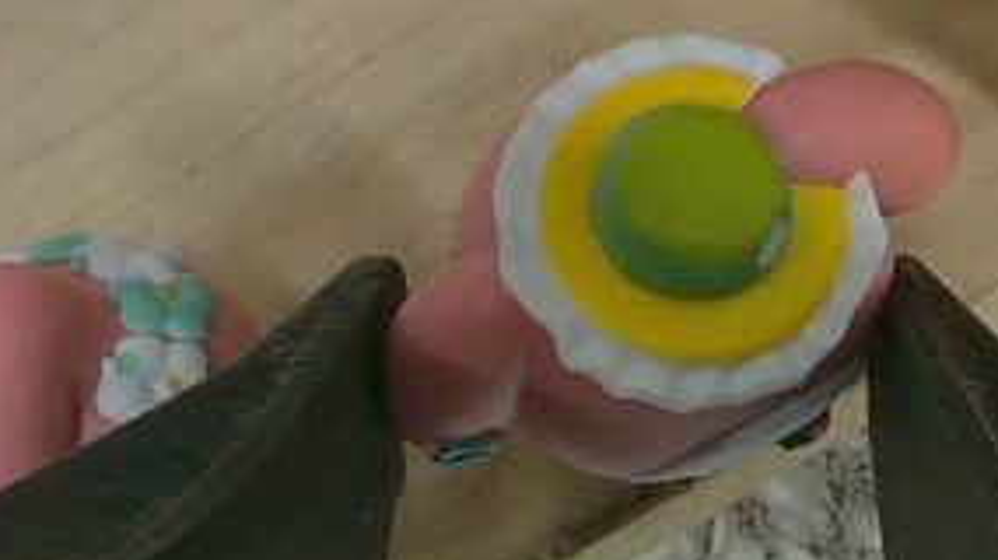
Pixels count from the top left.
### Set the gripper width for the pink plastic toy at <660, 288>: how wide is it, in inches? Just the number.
1.6

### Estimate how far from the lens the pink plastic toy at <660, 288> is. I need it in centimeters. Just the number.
12.5

